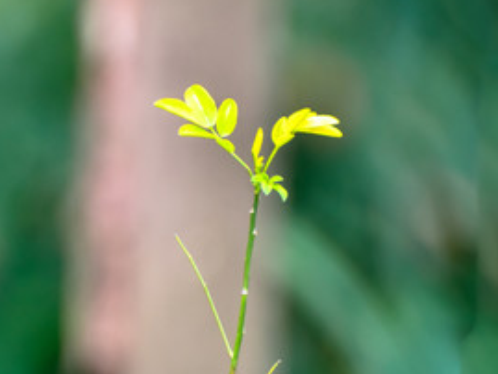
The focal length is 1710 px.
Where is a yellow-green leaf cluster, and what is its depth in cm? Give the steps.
Position in the image: (226, 124)
Opposite edges: (154, 104), (339, 136)
Size in pixels = √((339 − 154)² + (136 − 104)²) = 188 px
True size ≈ 5.5 cm
Depth = focal length × true size / size in pixels = 1710 × 5.5 / 188 = 50.0 cm
